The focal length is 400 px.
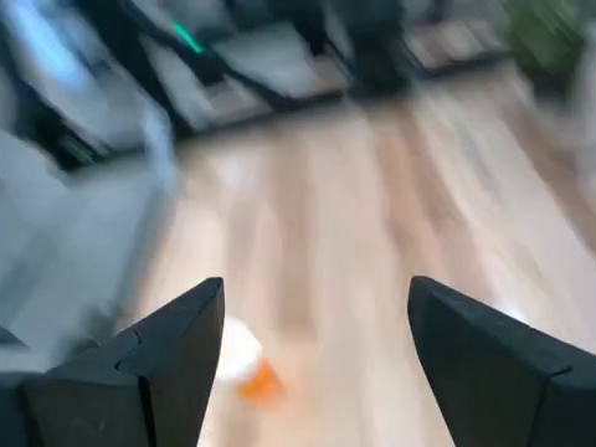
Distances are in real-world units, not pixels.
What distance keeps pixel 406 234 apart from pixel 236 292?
0.206 meters

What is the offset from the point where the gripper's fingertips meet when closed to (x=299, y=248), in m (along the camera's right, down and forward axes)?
(-0.004, 0.012, 0.379)

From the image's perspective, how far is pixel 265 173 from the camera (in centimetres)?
62.5

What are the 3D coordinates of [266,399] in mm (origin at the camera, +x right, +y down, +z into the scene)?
(-29, 160, 365)

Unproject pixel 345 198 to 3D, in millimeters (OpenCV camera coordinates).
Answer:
(62, -33, 533)

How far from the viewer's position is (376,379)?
351mm

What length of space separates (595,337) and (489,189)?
0.642 ft

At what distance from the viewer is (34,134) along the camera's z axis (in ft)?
2.256

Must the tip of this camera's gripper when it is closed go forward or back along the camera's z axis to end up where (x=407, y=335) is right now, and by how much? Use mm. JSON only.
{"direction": "forward", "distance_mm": 263}

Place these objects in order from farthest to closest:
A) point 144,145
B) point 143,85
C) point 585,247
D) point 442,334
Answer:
1. point 144,145
2. point 143,85
3. point 585,247
4. point 442,334

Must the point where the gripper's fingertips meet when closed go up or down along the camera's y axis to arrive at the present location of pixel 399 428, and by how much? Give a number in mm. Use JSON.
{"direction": "down", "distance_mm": 143}

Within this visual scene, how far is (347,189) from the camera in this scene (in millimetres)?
544

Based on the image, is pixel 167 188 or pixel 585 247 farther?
pixel 167 188

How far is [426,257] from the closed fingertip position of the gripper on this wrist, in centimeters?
34.6

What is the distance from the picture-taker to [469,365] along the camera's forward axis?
0.079 metres

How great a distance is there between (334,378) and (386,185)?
263mm

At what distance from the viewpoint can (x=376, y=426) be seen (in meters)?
0.324

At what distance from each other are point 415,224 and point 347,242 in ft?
0.264

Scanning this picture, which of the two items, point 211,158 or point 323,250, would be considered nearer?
point 323,250

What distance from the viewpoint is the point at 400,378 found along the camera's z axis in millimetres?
347

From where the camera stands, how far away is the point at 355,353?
1.226ft

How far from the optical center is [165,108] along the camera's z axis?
2.177 ft

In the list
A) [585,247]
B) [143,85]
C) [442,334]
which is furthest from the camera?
[143,85]

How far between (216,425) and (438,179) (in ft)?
1.232

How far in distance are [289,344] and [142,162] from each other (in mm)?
507

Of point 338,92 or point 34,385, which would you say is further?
point 338,92

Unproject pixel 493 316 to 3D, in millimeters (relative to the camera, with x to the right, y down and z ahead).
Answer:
(39, 18, 81)
